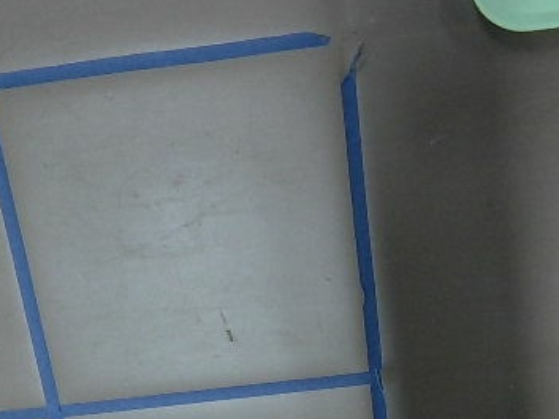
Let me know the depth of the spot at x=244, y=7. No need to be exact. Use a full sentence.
The spot at x=244, y=7 sits 49 centimetres from the camera.
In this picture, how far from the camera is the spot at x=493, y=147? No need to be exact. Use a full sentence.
The spot at x=493, y=147 is at a depth of 50 centimetres.
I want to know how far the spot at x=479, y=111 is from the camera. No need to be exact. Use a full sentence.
The spot at x=479, y=111 has a depth from the camera of 49 centimetres.
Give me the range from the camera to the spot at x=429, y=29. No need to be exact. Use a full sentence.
From the look of it, the spot at x=429, y=29 is 49 centimetres from the camera.
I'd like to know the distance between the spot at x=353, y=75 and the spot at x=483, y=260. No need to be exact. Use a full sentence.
The spot at x=483, y=260 lies at a distance from the spot at x=353, y=75 of about 16 centimetres.
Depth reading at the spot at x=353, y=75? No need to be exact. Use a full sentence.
The spot at x=353, y=75 lies at roughly 49 centimetres from the camera.
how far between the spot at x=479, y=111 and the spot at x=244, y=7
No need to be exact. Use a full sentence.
The spot at x=479, y=111 and the spot at x=244, y=7 sit about 17 centimetres from each other.
